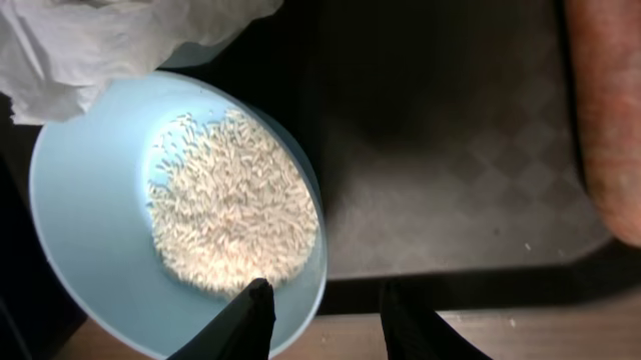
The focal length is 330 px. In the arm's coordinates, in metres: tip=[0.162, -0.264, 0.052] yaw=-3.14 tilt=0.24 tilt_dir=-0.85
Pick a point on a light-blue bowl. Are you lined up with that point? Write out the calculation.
Light-blue bowl: at (90, 220)
Going straight down, the gripper lands at: (342, 217)
Offset right in the picture ≈ -0.109 m
Offset up in the picture ≈ 0.001 m
Picture right, in the arm's axes = (cos(yaw), sin(yaw)) = (cos(-3.14), sin(-3.14)) = (-1.000, -0.002)
Picture up, in the arm's axes = (-sin(yaw), cos(yaw)) = (0.002, -1.000)
Move = offset right × picture right + offset up × picture up = -0.109 × (-1.000, -0.002) + 0.001 × (0.002, -1.000) = (0.109, -0.001) m
Target = tip + move = (0.162, -0.264) + (0.109, -0.001) = (0.271, -0.265) m
Length of the move = √(0.109² + (-0.001)²) = 0.109 m
Lined up (within 0.02 m)? 0.109 ≥ 0.02, so no
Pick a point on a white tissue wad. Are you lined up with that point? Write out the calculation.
White tissue wad: at (100, 40)
Going straight down, the gripper lands at: (342, 217)
Offset right in the picture ≈ -0.064 m
Offset up in the picture ≈ 0.071 m
Picture right, in the arm's axes = (cos(yaw), sin(yaw)) = (cos(-3.14), sin(-3.14)) = (-1.000, -0.002)
Picture up, in the arm's axes = (-sin(yaw), cos(yaw)) = (0.002, -1.000)
Move = offset right × picture right + offset up × picture up = -0.064 × (-1.000, -0.002) + 0.071 × (0.002, -1.000) = (0.064, -0.071) m
Target = tip + move = (0.162, -0.264) + (0.064, -0.071) = (0.226, -0.335) m
Length of the move = √(0.064² + (-0.071)²) = 0.096 m
Lined up (within 0.02 m)? 0.096 ≥ 0.02, so no
